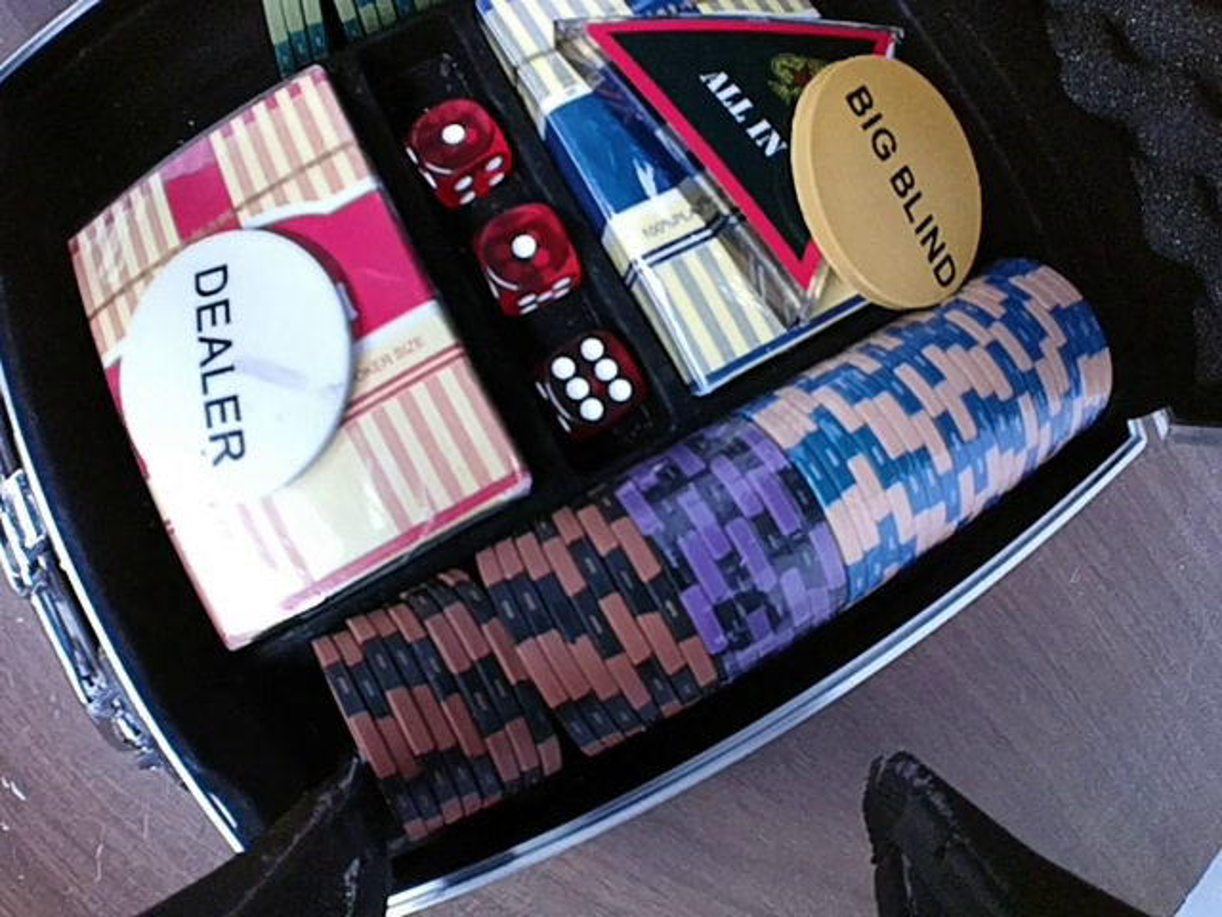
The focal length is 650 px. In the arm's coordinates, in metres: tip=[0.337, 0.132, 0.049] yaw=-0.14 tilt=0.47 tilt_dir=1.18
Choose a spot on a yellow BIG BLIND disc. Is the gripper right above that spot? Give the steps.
Yellow BIG BLIND disc: pixel (884, 163)
Where the gripper would land: (625, 783)
Gap right in the picture ≈ 0.046 m
Gap up in the picture ≈ 0.104 m
Picture right, in the arm's axes = (cos(yaw), sin(yaw)) = (cos(-0.14), sin(-0.14)) = (0.990, -0.140)
Picture up, in the arm's axes = (-sin(yaw), cos(yaw)) = (0.140, 0.990)
Move = gap right × picture right + gap up × picture up = 0.046 × (0.990, -0.140) + 0.104 × (0.140, 0.990) = (0.060, 0.097) m
Goal = tip + move = (0.337, 0.132) + (0.060, 0.097) = (0.397, 0.229) m
Distance to move = √(0.060² + 0.097²) = 0.114 m
Lined up (within 0.02 m)? 0.114 ≥ 0.02, so no
